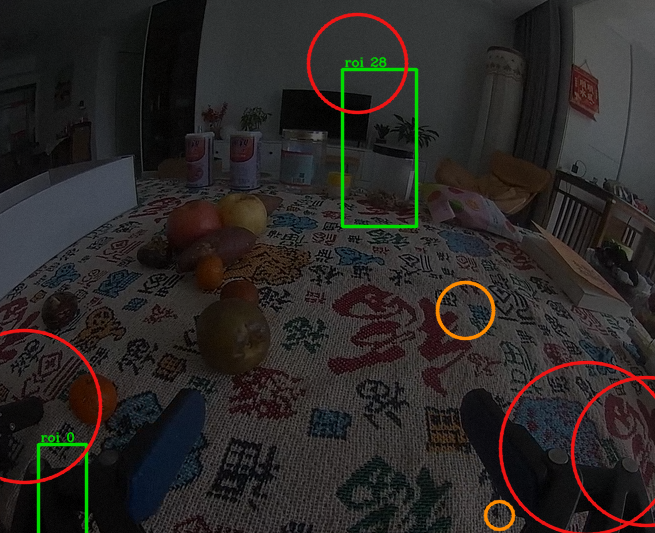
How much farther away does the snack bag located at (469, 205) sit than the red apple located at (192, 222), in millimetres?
Estimated 201 millimetres.
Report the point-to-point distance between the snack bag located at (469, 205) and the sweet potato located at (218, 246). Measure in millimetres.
Around 433 millimetres, point to point.
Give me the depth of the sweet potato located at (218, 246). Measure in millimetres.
286 millimetres or so.
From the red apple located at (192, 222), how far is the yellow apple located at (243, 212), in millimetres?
They're about 69 millimetres apart.
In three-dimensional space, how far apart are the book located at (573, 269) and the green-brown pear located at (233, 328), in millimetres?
It's about 445 millimetres.
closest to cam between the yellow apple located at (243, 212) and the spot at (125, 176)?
The yellow apple located at (243, 212) is nearer.
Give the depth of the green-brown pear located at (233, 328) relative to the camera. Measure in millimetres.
That's 167 millimetres.
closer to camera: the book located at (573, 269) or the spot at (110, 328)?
That's the spot at (110, 328).
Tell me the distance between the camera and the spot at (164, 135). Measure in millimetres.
About 2891 millimetres from the camera.
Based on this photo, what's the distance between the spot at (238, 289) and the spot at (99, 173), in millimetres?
373 millimetres or so.
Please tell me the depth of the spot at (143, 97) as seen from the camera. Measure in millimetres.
Close to 2686 millimetres.
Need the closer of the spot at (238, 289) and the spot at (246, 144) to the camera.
The spot at (238, 289) is the nearer one.
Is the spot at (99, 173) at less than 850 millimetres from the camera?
yes
